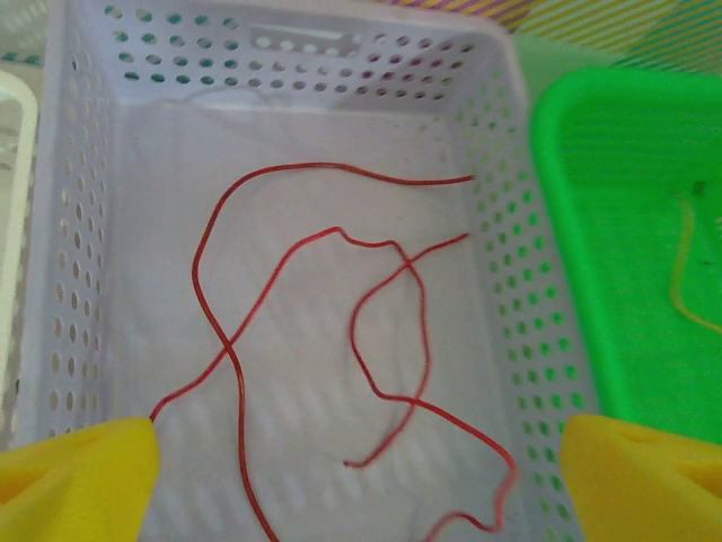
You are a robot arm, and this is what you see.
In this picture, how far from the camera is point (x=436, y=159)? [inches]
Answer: around 13.1 inches
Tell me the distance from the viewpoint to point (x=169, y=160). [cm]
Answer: around 28.1 centimeters
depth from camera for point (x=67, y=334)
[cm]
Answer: around 19.1 centimeters
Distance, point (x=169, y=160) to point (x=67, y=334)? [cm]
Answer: around 13.4 centimeters
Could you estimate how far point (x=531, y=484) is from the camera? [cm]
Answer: around 26.5 centimeters
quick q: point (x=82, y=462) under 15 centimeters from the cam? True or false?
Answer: true
